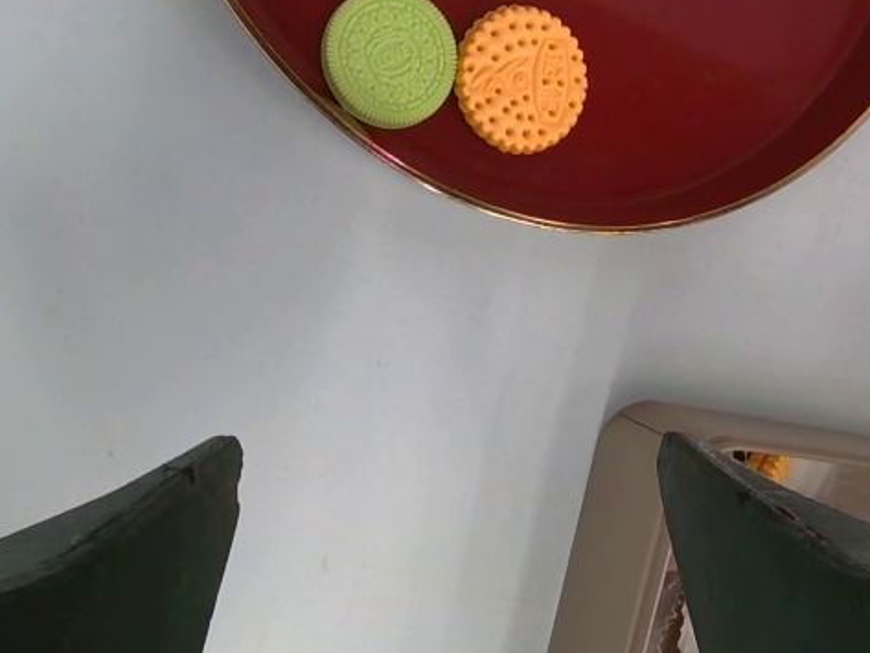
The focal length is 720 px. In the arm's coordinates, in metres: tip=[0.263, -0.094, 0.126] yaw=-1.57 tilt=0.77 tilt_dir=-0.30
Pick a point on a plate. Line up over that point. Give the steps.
Plate: at (745, 105)
Where the gripper would land: (363, 369)
Gap right in the picture: about 0.151 m
Gap up in the picture: about 0.098 m
Picture right, in the arm's axes = (cos(yaw), sin(yaw)) = (cos(-1.57), sin(-1.57)) = (0.001, -1.000)
Picture up, in the arm's axes = (-sin(yaw), cos(yaw)) = (1.000, 0.001)
Move = gap right * picture right + gap up * picture up = 0.151 * (0.001, -1.000) + 0.098 * (1.000, 0.001) = (0.098, -0.151) m
Goal = tip + move = (0.263, -0.094) + (0.098, -0.151) = (0.361, -0.245) m
Length of the move = sqrt(0.098^2 + (-0.151)^2) = 0.180 m
Lined up to begin with (within 0.02 m)? 0.180 >= 0.02, so no
